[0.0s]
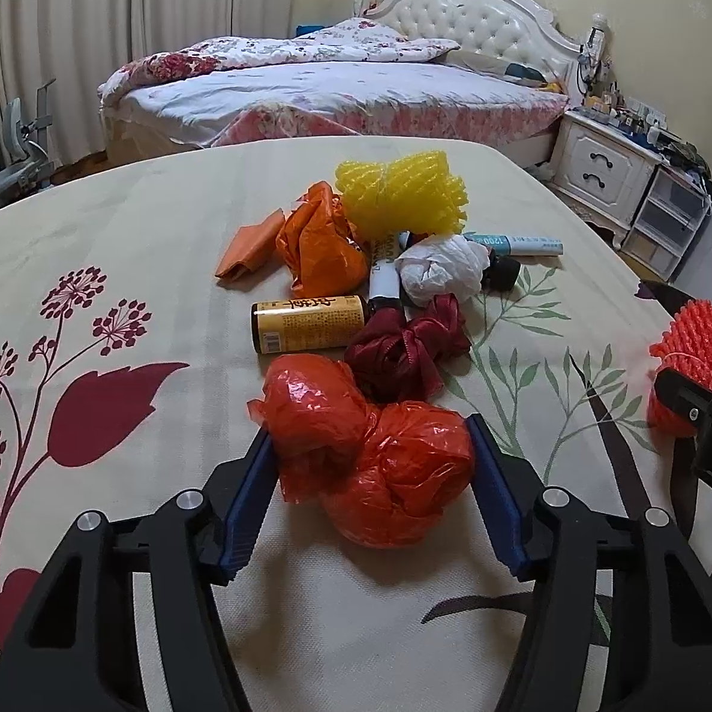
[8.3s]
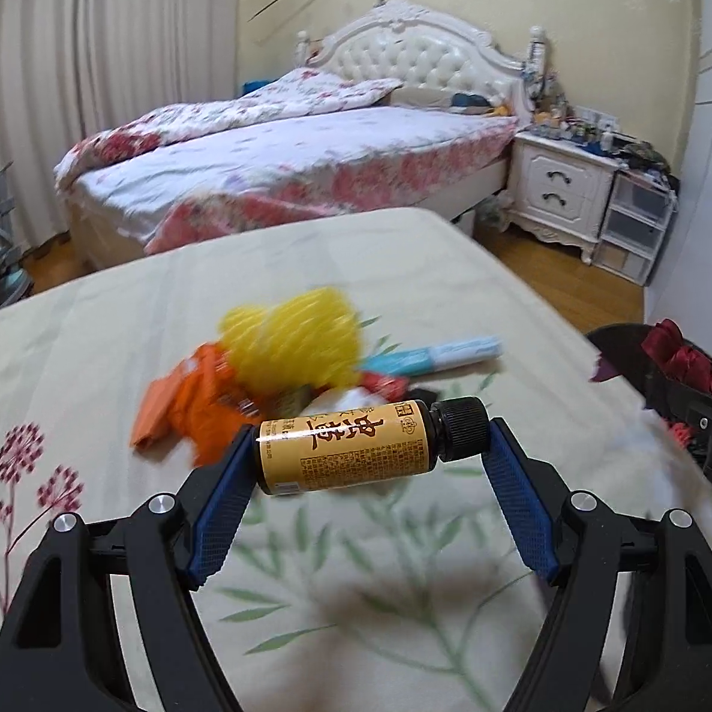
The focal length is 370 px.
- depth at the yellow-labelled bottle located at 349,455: 0.099 meters.
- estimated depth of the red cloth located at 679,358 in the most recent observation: 0.150 meters.
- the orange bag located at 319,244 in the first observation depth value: 0.176 meters.
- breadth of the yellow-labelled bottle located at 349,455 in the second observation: 0.022 meters.
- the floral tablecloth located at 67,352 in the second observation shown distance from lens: 0.239 meters.
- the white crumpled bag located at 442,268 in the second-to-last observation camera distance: 0.183 meters.
